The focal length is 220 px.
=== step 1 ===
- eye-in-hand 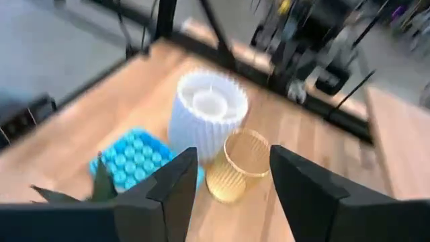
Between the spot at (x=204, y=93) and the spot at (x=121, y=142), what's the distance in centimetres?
Best guess: 15.8 cm.
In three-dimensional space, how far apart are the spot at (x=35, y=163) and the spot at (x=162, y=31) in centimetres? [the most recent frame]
The distance is about 46.0 cm.
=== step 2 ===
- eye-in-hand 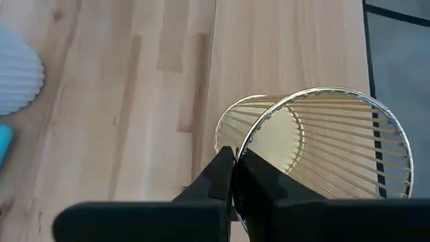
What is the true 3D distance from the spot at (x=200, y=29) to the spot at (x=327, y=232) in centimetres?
roughly 41.2 cm
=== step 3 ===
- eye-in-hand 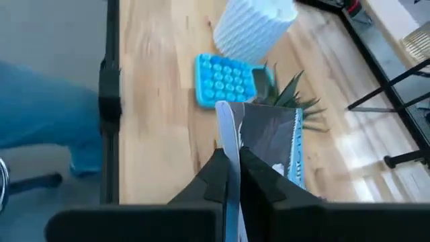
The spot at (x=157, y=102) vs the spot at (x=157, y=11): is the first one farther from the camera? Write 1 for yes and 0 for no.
0
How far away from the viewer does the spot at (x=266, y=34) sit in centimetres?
Somewhere near 38.2 cm.
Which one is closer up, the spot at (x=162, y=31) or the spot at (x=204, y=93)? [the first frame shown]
Closer: the spot at (x=204, y=93)
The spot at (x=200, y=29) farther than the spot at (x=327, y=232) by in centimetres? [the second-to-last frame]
Depth difference is 36.4 cm.
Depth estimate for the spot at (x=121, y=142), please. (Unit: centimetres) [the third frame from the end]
It's 34.8 cm away.
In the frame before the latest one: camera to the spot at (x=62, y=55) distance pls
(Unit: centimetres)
About 33.6 cm.
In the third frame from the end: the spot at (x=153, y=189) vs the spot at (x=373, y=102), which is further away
I think the spot at (x=373, y=102).
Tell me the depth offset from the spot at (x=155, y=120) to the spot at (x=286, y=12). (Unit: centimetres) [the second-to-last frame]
Close to 8.8 cm.
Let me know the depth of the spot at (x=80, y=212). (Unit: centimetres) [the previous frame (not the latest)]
It's roughly 3.3 cm from the lens.
